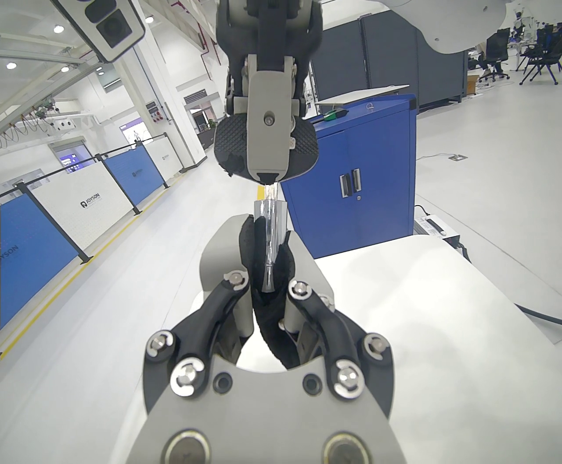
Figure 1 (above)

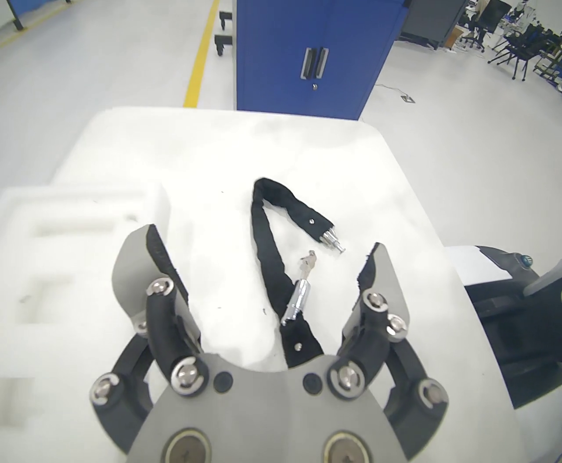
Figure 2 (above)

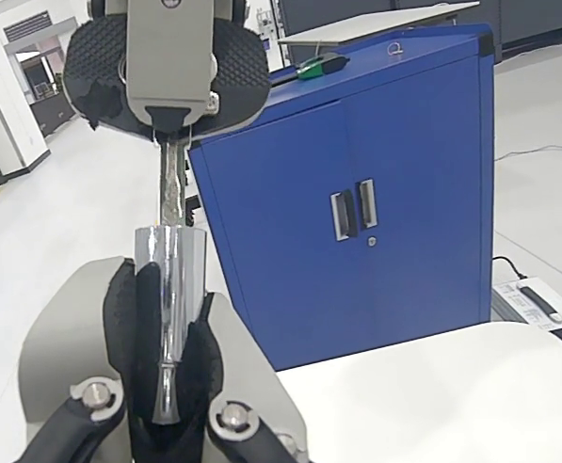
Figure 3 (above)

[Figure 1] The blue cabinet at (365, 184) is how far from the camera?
~0.98 m.

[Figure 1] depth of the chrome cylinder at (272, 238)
~0.12 m.

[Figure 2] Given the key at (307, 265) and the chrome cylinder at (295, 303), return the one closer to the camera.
The chrome cylinder.

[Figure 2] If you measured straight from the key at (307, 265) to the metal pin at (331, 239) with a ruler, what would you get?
~0.06 m.

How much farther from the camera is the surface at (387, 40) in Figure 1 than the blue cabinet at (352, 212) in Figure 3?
1.99 m.

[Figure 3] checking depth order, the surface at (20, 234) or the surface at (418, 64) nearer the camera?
The surface at (418, 64).

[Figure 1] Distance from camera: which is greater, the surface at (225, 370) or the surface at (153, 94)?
The surface at (153, 94).

